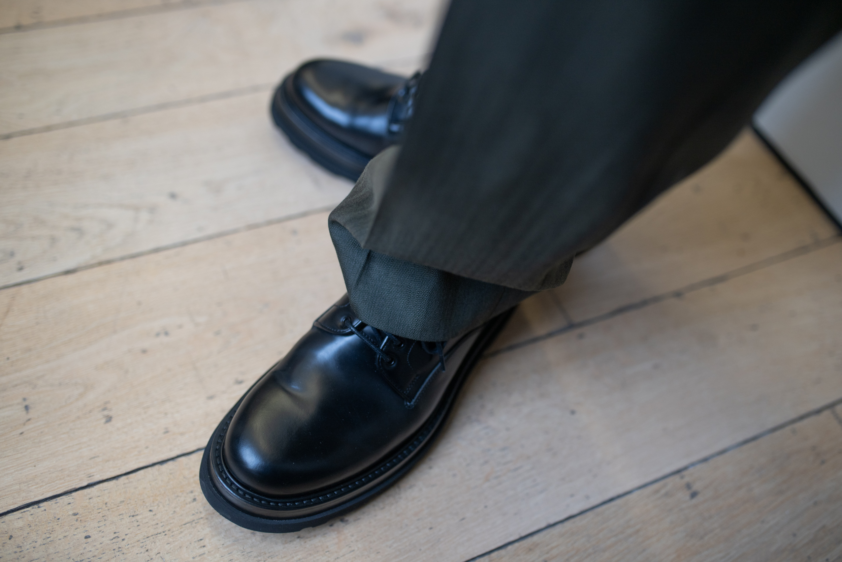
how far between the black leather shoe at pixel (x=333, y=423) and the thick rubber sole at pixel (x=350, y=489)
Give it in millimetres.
approx 49 millimetres

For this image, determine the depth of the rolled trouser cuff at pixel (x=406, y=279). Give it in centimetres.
40.7 centimetres.

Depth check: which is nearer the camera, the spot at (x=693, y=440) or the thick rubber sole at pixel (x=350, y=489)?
Should be the thick rubber sole at pixel (x=350, y=489).

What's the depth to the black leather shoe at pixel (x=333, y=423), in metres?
I'd estimate 0.438 metres.

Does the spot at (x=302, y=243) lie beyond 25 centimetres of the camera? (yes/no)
Yes

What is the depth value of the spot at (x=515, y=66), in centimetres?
It's 29.7 centimetres away.

